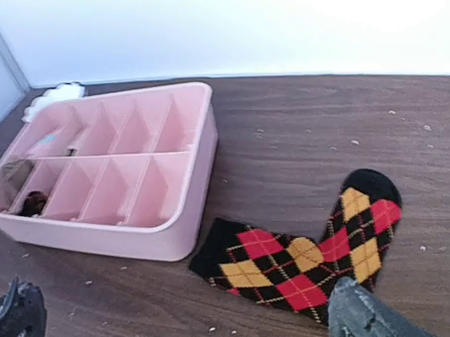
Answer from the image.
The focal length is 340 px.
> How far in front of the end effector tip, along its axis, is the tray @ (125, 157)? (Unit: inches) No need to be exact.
12 inches
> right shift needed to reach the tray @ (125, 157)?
no
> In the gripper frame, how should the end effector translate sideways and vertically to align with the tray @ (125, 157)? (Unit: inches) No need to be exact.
left by 3 inches, down by 5 inches
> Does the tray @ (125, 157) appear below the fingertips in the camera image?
no
